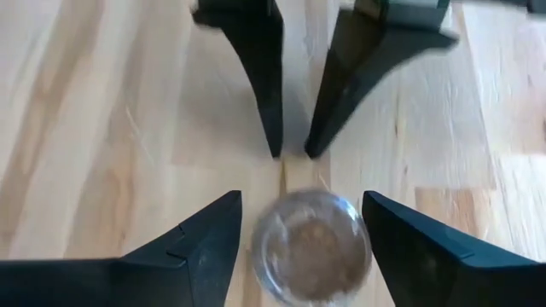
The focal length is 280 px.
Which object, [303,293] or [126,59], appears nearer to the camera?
[303,293]

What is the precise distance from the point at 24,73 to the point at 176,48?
0.310 ft

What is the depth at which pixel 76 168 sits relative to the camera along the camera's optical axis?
150mm

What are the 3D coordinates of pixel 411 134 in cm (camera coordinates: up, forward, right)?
(1.1, 15.4, 7.5)

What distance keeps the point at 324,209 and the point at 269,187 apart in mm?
56

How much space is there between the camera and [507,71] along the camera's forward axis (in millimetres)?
165

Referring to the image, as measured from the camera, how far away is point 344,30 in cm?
12.3

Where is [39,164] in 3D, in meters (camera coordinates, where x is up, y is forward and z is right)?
(-0.005, 0.151, -0.132)

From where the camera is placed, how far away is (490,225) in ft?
0.456

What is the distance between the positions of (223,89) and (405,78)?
10.9 centimetres

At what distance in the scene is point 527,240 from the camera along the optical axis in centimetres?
13.7

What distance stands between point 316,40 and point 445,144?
0.321 feet

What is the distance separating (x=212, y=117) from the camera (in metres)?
0.158

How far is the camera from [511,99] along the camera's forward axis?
0.160 meters

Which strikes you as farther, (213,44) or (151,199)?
(213,44)

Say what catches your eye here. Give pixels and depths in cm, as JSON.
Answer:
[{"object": "jar", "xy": [311, 248], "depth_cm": 9.1}]

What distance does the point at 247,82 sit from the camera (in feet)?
0.541

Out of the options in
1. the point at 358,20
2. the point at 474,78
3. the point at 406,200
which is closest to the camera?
the point at 358,20
